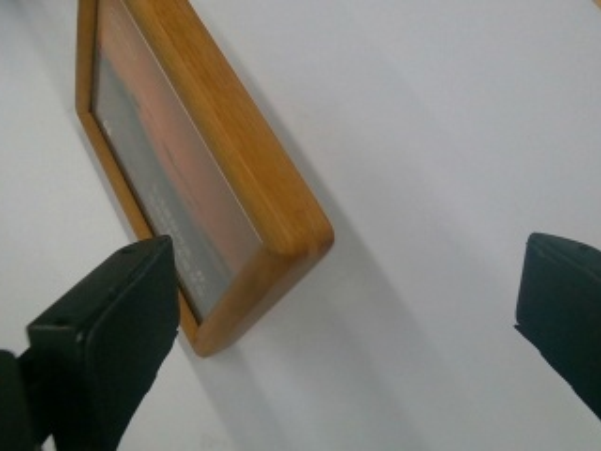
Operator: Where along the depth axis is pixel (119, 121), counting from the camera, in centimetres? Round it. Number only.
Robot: 22
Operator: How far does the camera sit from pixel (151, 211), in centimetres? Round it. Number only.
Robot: 22
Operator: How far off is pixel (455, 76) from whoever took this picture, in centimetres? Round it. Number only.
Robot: 29
